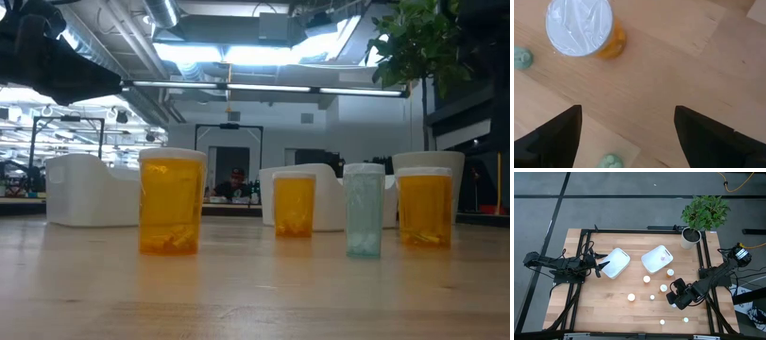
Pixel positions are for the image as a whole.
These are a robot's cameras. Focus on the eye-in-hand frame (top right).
From the wrist camera, does the orange bottle at x=582, y=21 show up left or right of the gripper? -> Left
Quick one: in the hand's frame, is the orange bottle at x=582, y=21 up or down from the tool line, and how far? No need to be exact. -> 5 centimeters up
Would a 4.9 centimeters advance of the TCP along its approach vector fall short of the orange bottle at x=582, y=21? (yes/no) -> No
